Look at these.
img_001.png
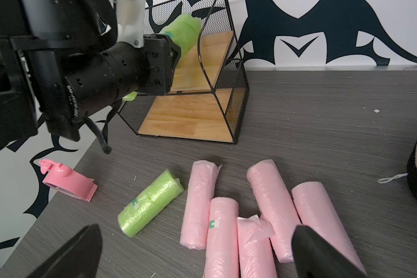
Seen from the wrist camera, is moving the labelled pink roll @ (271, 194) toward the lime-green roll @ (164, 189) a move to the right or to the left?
Left.

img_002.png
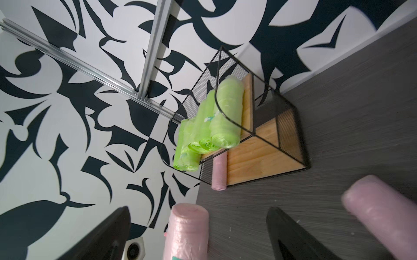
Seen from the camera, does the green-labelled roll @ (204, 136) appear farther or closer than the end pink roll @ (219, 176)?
Closer.

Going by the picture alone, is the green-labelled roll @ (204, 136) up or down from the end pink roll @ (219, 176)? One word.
Up.

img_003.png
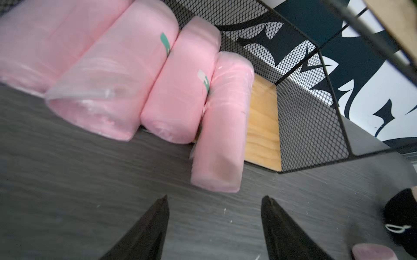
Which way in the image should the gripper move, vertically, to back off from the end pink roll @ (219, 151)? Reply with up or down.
Down.

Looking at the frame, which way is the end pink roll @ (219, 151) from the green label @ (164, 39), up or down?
Down.

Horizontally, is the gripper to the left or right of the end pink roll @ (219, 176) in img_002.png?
Left.

